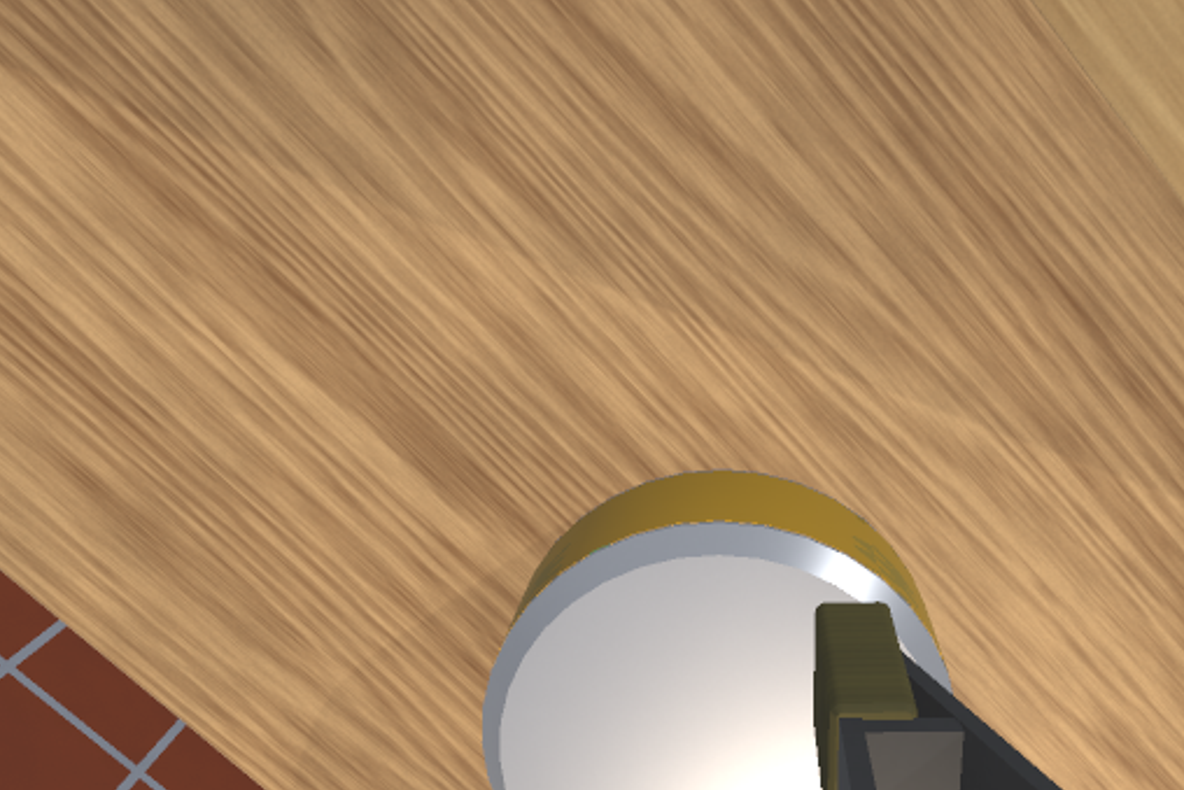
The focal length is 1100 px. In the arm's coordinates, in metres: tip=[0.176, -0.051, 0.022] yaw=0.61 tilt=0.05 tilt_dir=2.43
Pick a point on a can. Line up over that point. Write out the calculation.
Can: pixel (686, 700)
Going straight down, the gripper lands at: (565, 367)
Gap right in the image ≈ 0.023 m
Gap up in the image ≈ -0.050 m
Image right, in the arm's axes = (cos(yaw), sin(yaw)) = (cos(0.61), sin(0.61)) = (0.820, 0.573)
Image up, in the arm's axes = (-sin(yaw), cos(yaw)) = (-0.573, 0.820)
Move = gap right · image right + gap up · image up = 0.023 · (0.820, 0.573) + (-0.050) · (-0.573, 0.820) = (0.048, -0.028) m
Target = tip + move = (0.176, -0.051) + (0.048, -0.028) = (0.224, -0.079) m
Distance to move = √(0.048² + (-0.028)²) = 0.056 m
Lined up already (within 0.02 m)? 0.056 ≥ 0.02, so no
